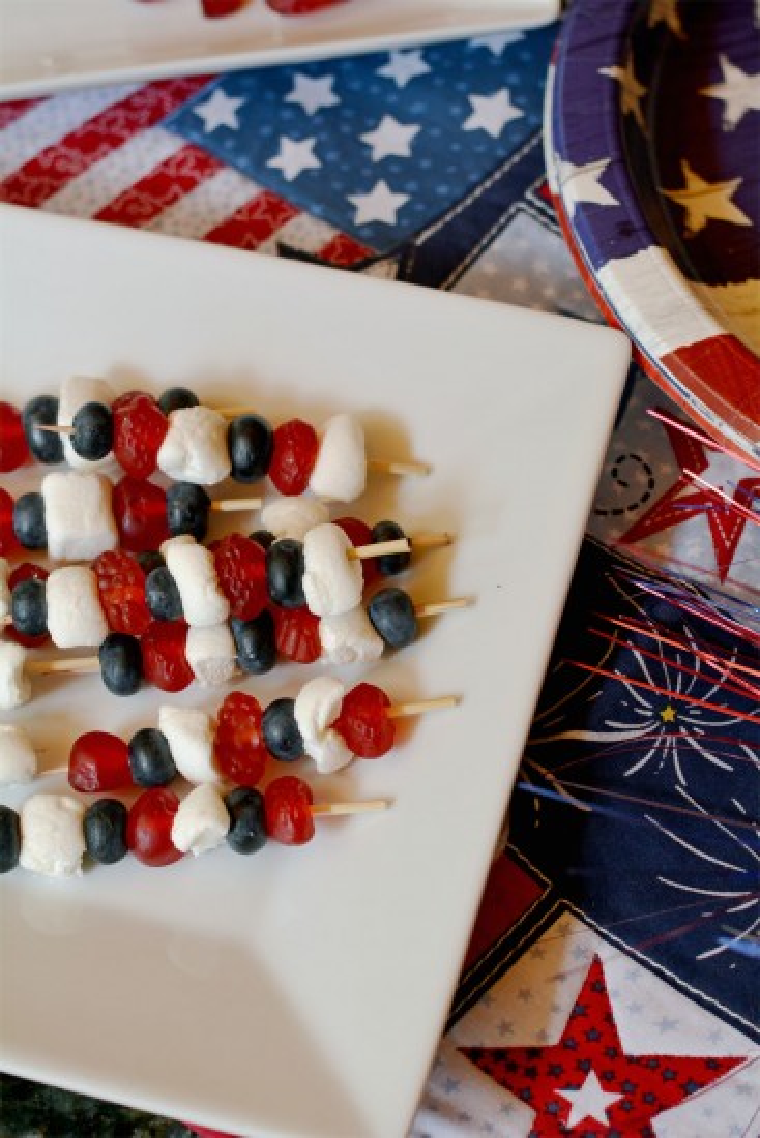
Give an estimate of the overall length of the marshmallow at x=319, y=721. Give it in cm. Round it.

Roughly 2 cm.

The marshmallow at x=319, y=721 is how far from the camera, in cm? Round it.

Roughly 38 cm.

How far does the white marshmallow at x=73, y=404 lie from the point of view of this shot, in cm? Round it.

Roughly 40 cm.

